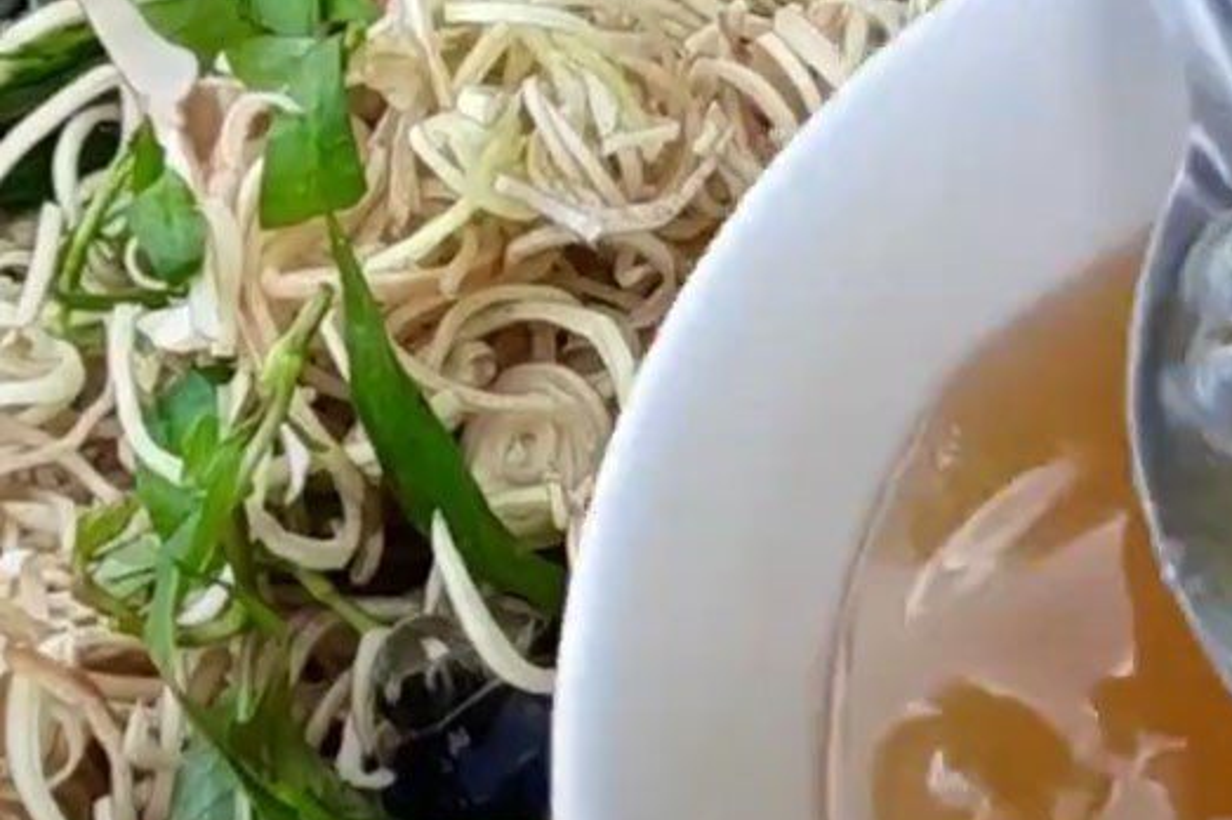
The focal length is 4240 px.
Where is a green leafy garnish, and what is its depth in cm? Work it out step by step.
Pixel: (427, 451)
Opposite edges: (328, 225), (545, 611)
Apparent size = sqrt((545 - 328)^2 + (611 - 225)^2) = 443 px
Actual size ≈ 4.4 cm
Depth = focal length * actual size / apparent size = 4240 * 4.4 / 443 = 42.1 cm
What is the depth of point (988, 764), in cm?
40.0
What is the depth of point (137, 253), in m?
0.446
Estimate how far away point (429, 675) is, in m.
0.425
